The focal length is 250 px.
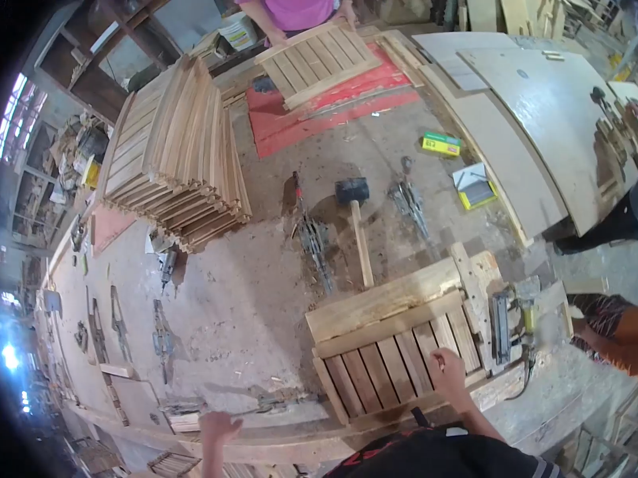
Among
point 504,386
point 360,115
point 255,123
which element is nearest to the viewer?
point 504,386

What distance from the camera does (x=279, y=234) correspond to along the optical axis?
0.756 m

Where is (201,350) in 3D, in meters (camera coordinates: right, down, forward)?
(-0.432, 0.393, 0.744)

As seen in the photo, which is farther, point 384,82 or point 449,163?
point 384,82

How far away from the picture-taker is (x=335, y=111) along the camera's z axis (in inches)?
31.51

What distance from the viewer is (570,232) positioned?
567mm

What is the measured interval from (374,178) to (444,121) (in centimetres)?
33.5

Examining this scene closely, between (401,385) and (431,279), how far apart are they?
0.313 meters

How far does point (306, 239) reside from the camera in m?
0.729

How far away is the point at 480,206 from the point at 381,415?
68.8cm

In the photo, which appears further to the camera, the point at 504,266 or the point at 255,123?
the point at 255,123

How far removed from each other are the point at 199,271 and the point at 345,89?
856 millimetres

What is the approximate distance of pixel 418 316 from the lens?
591 millimetres

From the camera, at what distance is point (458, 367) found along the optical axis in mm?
410

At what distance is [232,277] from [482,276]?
0.761 m

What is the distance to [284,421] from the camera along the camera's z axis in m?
0.642

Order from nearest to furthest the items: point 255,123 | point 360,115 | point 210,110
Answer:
point 210,110, point 360,115, point 255,123

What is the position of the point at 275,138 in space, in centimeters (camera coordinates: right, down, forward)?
(-16.3, -36.1, 82.9)

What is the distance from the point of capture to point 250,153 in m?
0.846

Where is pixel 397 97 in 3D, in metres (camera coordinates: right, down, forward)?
(0.274, -0.522, 0.760)

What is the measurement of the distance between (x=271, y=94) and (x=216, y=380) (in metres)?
1.093

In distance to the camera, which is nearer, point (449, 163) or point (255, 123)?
point (449, 163)

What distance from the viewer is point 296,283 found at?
2.350 ft
